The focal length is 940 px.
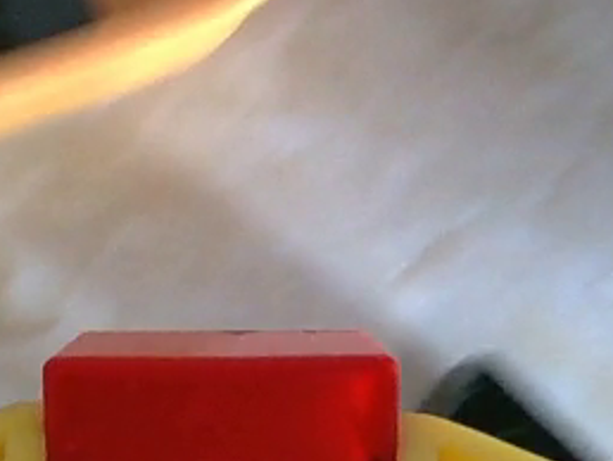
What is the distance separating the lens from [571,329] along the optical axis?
234mm

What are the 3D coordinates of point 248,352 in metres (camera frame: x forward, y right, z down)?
(0.086, -0.005, 0.011)

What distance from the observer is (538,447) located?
203mm

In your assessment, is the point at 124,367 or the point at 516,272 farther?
the point at 516,272

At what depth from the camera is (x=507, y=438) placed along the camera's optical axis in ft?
0.664

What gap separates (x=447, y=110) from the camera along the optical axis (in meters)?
0.239

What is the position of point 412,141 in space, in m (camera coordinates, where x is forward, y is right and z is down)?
(0.235, 0.026, -0.022)

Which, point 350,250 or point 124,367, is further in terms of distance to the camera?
point 350,250

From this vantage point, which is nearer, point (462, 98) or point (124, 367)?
point (124, 367)

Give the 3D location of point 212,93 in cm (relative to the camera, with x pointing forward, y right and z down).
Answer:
(22.7, -2.3, -3.4)

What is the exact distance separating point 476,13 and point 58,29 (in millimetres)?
113

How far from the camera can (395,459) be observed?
0.267 ft

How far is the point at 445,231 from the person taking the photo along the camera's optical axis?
0.232m

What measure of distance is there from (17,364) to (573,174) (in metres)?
0.143

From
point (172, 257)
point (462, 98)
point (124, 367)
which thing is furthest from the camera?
point (462, 98)

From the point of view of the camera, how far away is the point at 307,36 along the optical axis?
235mm

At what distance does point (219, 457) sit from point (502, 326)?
0.157 meters

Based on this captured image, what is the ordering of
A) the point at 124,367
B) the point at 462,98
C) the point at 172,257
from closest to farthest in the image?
the point at 124,367 < the point at 172,257 < the point at 462,98

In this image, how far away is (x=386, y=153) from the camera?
0.233m

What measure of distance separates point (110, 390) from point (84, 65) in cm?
8.9

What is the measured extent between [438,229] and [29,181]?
98 mm

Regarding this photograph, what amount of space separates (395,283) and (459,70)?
5.8cm

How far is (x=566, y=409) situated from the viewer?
9.07 inches
